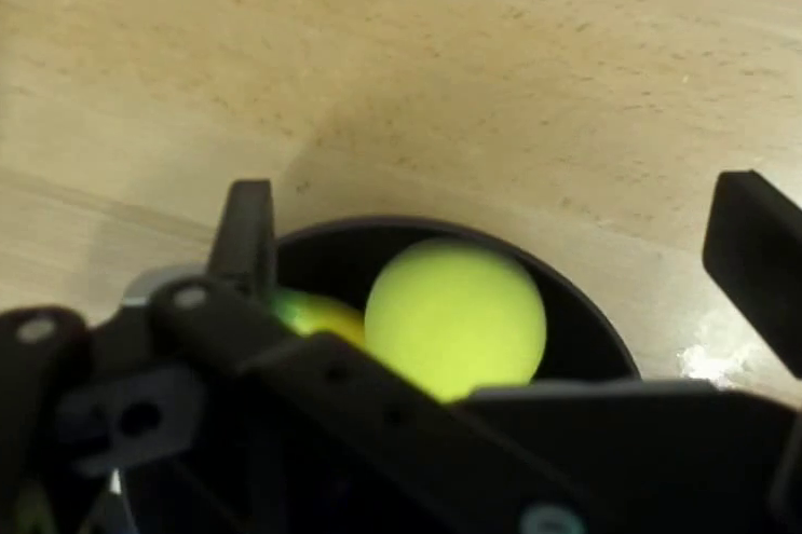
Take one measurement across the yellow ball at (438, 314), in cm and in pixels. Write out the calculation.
Actual size ≈ 6.3 cm
Opposite edges: (370, 289), (543, 354)
Apparent size = √((543 − 370)² + (354 − 289)²) = 185 px
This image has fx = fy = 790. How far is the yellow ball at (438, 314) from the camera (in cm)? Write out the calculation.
Distance from the camera = focal length × actual size / apparent size = 790 × 6.3 / 185 = 26.9 cm
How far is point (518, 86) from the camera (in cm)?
29.3
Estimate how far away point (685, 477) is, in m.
0.084
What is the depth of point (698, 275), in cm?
29.6
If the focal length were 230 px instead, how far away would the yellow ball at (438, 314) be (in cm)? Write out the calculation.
Distance from the camera = focal length × actual size / apparent size = 230 × 6.3 / 185 = 7.8 cm
